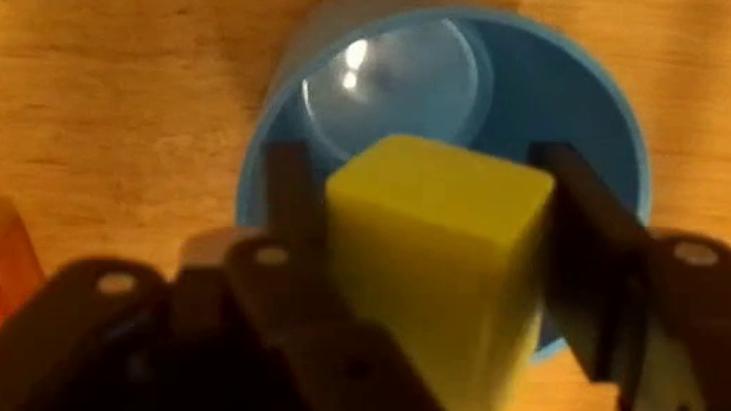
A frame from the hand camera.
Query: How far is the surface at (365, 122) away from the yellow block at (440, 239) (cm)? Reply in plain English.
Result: From the surface at (365, 122) to the yellow block at (440, 239) it is 13.2 cm.
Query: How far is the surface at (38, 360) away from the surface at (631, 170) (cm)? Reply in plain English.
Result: From the surface at (38, 360) to the surface at (631, 170) it is 13.2 cm.
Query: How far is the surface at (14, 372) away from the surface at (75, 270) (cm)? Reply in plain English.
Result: From the surface at (14, 372) to the surface at (75, 270) it is 2.0 cm.
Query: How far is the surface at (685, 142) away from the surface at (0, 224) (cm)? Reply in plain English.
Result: From the surface at (685, 142) to the surface at (0, 224) it is 19.2 cm.
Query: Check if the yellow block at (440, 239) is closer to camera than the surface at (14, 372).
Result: Nope
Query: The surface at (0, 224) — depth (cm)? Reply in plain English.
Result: The distance from the camera to the surface at (0, 224) is 28.1 cm.
